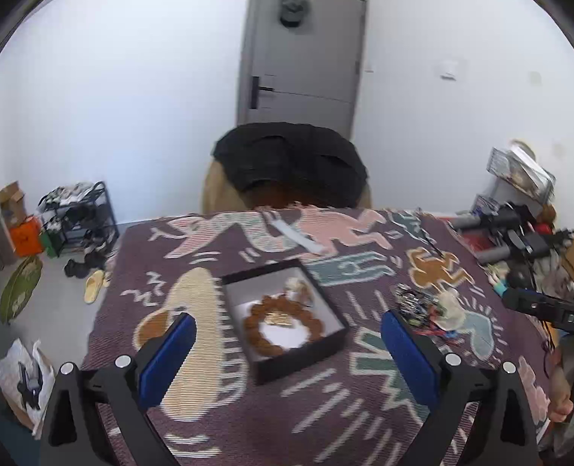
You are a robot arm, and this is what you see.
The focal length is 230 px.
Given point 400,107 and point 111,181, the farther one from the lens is point 111,181.
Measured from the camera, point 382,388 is two hundred four millimetres away.
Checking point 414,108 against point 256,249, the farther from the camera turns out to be point 414,108.
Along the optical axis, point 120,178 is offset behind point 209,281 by one thousand fifty millimetres.
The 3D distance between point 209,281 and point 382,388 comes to two hundred seventy-four millimetres.
